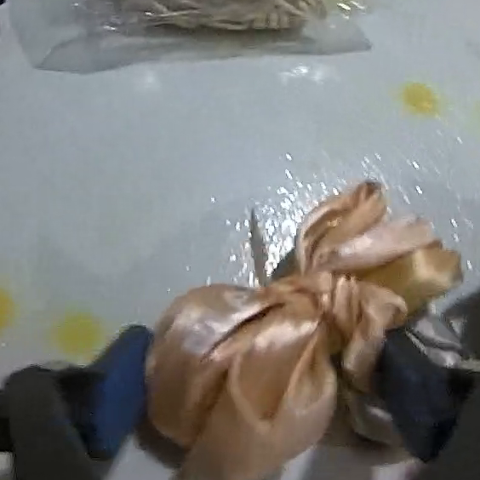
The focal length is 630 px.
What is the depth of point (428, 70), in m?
0.230
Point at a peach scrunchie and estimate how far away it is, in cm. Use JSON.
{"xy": [243, 366], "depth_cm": 12.4}
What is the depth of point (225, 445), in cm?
12.3
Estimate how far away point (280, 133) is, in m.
0.209
